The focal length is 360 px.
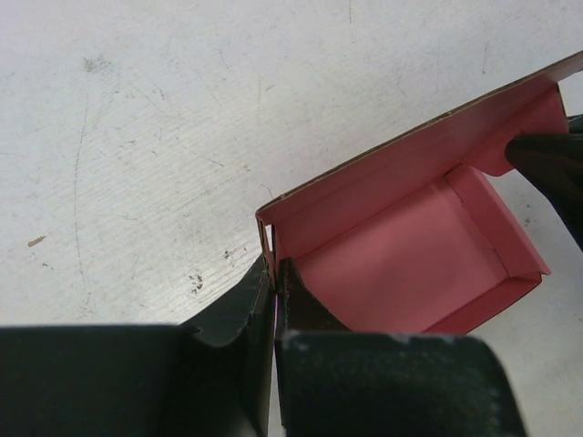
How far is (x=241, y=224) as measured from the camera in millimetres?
230

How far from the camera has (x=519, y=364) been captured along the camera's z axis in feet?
0.69

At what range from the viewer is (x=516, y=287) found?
0.21 metres

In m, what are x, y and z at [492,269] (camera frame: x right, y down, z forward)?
(0.123, 0.029, 0.215)

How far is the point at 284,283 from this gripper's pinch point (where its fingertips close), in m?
0.04

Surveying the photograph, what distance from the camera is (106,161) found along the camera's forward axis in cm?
24.0

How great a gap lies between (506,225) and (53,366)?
0.748 feet

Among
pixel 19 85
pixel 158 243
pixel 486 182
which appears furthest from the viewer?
pixel 19 85

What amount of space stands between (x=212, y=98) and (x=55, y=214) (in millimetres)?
130

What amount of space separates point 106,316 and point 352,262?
15.7cm

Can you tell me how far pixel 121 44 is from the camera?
0.26 meters

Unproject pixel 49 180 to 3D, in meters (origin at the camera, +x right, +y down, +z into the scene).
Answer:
(-0.162, -0.028, 0.239)

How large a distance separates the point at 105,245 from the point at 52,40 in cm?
15.8

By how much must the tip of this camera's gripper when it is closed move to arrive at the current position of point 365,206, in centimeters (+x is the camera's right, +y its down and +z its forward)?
(4.2, -2.5, 2.7)

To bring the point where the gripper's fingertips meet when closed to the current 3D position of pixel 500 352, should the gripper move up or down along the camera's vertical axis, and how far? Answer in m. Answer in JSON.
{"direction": "down", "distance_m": 0.061}

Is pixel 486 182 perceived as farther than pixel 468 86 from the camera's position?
No

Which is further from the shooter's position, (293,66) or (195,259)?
(293,66)

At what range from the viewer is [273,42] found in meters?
0.25

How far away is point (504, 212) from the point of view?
0.20 metres

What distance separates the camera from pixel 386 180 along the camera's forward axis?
5.89 inches

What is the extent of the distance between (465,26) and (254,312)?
0.26 m

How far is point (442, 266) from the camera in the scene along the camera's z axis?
0.22 metres

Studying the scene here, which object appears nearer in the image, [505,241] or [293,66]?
[505,241]

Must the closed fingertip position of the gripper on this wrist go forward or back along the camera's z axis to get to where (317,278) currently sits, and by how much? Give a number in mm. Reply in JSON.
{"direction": "forward", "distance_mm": 67}

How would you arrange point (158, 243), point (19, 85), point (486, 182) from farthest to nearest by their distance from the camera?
point (19, 85)
point (158, 243)
point (486, 182)

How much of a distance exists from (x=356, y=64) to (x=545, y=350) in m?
0.22

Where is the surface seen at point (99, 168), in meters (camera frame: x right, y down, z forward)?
(-0.128, -0.036, 0.240)
